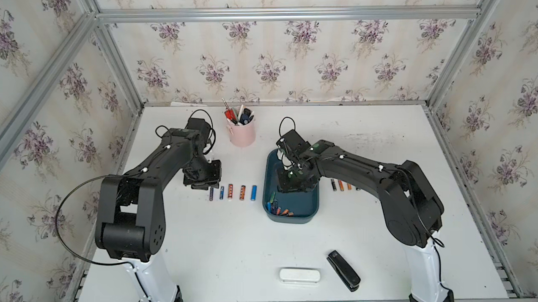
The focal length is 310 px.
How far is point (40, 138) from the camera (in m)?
0.771
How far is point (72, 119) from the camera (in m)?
0.890
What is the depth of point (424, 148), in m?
1.110
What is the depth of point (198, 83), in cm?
118.8
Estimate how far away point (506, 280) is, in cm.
83.9
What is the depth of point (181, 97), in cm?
124.3
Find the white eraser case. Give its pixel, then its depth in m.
(284, 274), 0.798 m
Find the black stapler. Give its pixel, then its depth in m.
(349, 276), 0.786 m
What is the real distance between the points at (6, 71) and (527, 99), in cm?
128.8
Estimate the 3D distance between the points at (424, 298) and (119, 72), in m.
1.133
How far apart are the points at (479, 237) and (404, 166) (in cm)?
54.9
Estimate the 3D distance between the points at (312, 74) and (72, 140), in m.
0.817
